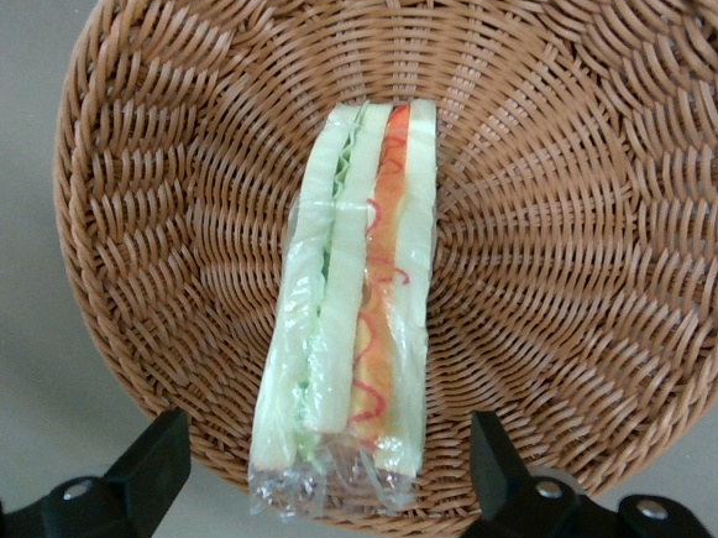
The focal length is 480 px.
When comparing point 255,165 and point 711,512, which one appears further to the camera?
point 711,512

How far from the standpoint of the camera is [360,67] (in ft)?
0.707

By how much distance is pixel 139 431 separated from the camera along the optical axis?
323mm

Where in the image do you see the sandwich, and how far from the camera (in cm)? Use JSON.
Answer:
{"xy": [354, 296], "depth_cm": 15.2}

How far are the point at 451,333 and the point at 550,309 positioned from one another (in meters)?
0.050

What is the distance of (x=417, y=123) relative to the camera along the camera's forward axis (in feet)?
0.643

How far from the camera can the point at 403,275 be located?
0.159 m

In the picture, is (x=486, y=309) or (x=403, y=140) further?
(x=486, y=309)

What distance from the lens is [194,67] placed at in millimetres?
214

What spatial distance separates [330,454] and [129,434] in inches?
9.81

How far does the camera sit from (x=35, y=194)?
277 millimetres

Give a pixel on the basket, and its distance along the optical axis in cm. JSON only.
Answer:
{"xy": [564, 208], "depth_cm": 22.1}

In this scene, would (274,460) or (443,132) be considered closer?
(274,460)

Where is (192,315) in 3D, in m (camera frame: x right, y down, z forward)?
(-0.089, 0.025, 0.257)

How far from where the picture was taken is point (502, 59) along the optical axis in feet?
0.682

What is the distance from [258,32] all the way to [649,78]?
0.165 m

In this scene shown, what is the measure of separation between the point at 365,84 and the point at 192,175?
98 mm

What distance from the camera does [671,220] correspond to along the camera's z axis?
20.2 centimetres

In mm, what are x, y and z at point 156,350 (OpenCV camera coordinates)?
(-101, 41, 241)
